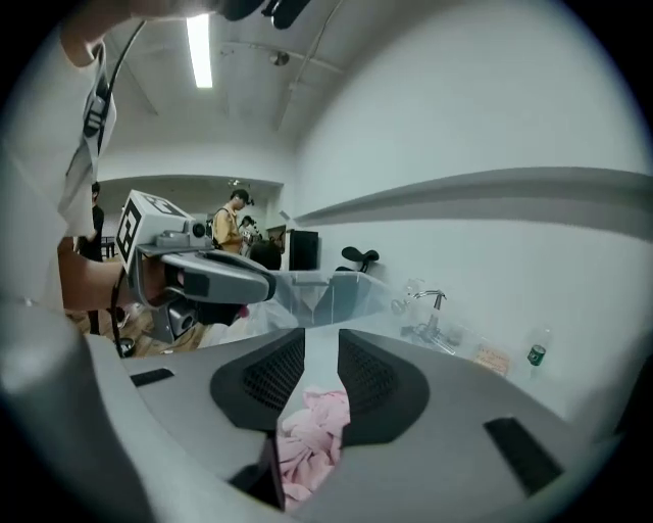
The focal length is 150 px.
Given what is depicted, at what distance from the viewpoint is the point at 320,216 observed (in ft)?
6.590

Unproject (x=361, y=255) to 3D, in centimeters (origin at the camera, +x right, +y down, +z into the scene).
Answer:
(26.4, -1.3, 107.4)

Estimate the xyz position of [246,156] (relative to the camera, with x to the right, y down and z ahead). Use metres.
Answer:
(-1.355, -1.752, 2.231)

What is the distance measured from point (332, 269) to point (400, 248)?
932 millimetres

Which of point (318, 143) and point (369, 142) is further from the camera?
point (318, 143)

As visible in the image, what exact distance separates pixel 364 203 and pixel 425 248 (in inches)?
25.75

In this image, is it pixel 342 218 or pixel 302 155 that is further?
pixel 302 155

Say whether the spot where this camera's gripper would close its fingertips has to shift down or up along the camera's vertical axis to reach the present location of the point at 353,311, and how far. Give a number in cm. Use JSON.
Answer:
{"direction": "down", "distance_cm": 18.9}

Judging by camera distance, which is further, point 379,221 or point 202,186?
point 202,186

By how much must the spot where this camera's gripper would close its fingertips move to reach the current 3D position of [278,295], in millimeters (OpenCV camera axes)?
(-182, 102, 498)

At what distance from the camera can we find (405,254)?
0.895 meters

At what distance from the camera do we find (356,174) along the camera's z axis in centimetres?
107.4

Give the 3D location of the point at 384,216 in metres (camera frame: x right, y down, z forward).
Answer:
(0.429, -0.299, 1.047)

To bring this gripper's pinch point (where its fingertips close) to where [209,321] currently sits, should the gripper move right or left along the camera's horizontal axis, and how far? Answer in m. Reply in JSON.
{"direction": "left", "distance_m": 0.128}

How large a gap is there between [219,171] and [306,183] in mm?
1541

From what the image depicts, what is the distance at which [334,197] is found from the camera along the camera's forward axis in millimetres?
1383

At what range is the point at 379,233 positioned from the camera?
1099mm

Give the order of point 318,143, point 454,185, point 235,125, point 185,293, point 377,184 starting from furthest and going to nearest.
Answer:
1. point 235,125
2. point 318,143
3. point 377,184
4. point 454,185
5. point 185,293

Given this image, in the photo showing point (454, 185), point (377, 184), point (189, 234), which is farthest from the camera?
point (377, 184)

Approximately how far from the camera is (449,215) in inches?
25.07

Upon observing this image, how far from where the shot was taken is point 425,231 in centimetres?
76.5

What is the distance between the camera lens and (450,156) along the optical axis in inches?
18.74

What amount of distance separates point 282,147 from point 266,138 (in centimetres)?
33.2

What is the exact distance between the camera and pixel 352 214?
4.547 ft

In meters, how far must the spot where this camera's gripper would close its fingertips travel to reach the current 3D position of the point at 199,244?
0.153

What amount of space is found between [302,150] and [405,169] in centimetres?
221.4

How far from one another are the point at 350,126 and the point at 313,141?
3.072 feet
